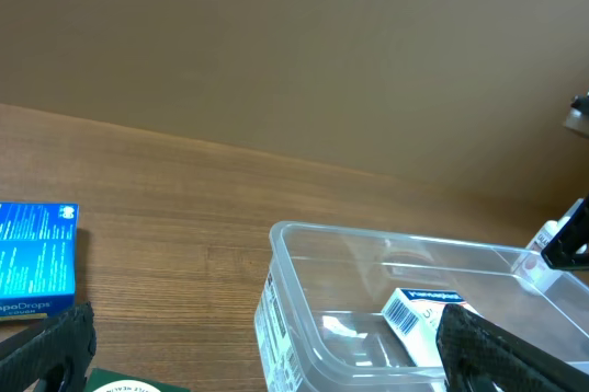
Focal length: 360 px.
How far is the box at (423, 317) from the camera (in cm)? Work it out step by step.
Real span ≈ 6.5 cm
Endpoints: (405, 348), (440, 290)
Span in pixels = √((440 − 405)² + (348 − 290)²) = 68 px
Distance = focal length × real span / span in pixels = 360 × 6.5 / 68 = 34.4 cm
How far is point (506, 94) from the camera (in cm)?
66.8
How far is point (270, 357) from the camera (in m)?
0.26
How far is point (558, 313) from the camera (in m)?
0.34
